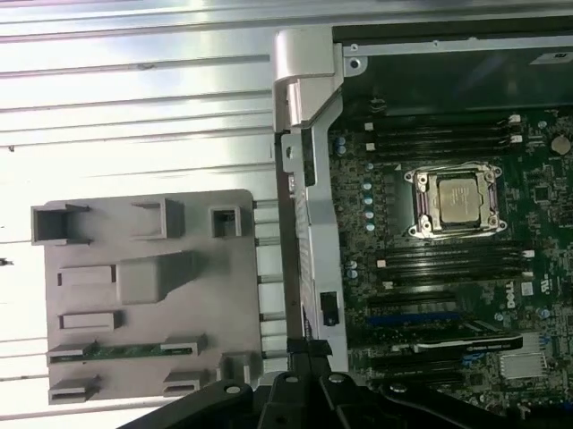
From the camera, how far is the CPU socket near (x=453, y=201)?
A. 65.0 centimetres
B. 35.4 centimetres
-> B
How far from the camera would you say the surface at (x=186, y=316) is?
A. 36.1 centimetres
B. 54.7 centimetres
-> A
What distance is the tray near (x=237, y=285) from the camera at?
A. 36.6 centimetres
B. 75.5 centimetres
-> A
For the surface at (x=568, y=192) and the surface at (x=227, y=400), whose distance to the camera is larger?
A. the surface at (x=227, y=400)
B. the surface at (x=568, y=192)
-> B
